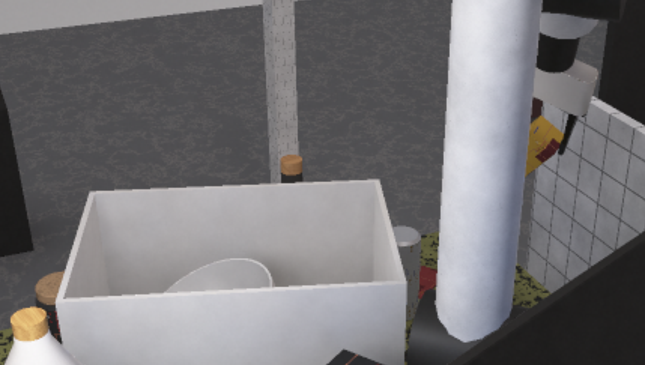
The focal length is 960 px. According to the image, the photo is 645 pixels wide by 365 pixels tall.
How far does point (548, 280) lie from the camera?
1.671 meters

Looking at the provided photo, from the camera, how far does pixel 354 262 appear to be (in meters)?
1.341

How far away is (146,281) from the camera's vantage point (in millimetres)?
1332

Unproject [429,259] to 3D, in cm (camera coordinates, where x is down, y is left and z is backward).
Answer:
(12.3, -17.1, -152.6)

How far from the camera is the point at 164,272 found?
52.27 inches

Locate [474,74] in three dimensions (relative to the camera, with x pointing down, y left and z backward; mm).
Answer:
(-100, -141, -884)

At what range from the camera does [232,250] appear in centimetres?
131.9

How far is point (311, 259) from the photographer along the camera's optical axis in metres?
1.334

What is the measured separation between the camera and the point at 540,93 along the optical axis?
117.2 centimetres

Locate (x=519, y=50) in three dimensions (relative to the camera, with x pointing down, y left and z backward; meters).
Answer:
(-0.121, -0.180, -0.871)

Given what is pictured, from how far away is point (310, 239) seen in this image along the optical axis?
132.0 cm

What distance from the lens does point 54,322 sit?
1.204 m
